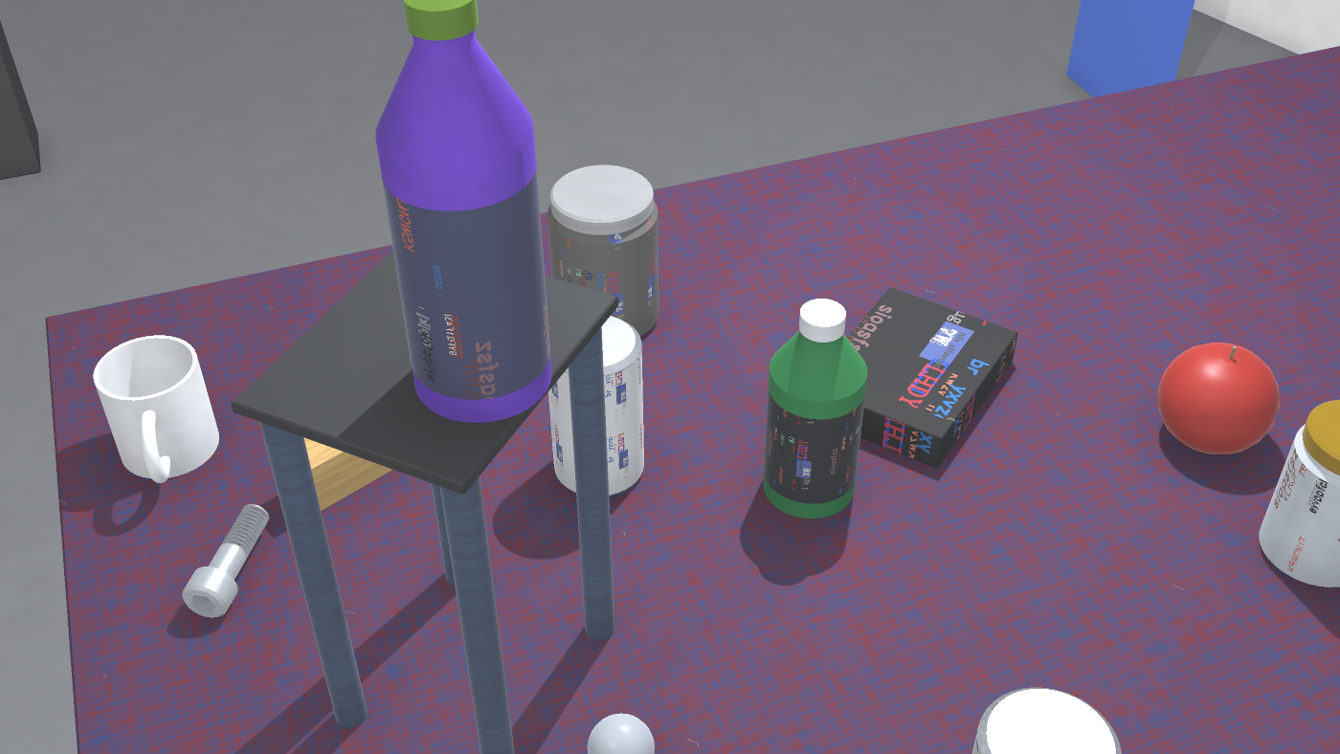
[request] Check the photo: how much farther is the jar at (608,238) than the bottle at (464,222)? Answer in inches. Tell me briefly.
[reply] I'd say 18.6 inches.
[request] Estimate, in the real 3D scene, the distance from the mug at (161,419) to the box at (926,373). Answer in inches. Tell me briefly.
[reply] They're about 22.1 inches apart.
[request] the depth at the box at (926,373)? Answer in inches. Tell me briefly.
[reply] Depth: 43.1 inches.
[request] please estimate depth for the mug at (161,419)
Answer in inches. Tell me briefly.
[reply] I'd estimate 40.3 inches.
